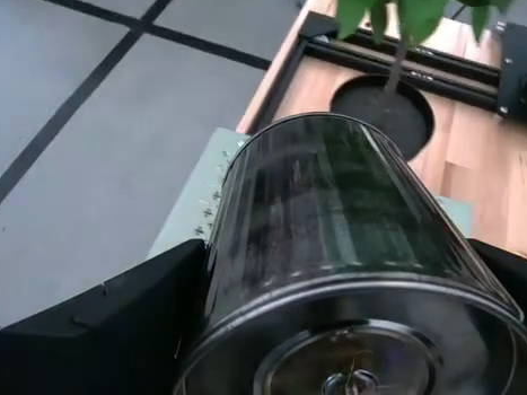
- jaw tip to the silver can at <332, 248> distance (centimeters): 3.9
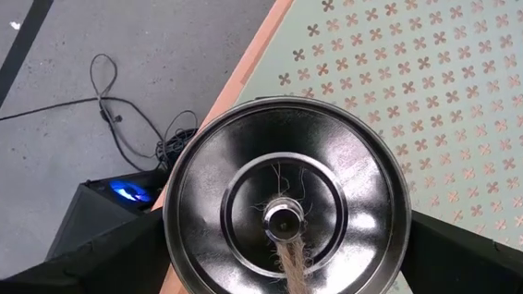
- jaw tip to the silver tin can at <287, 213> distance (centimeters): 2.2
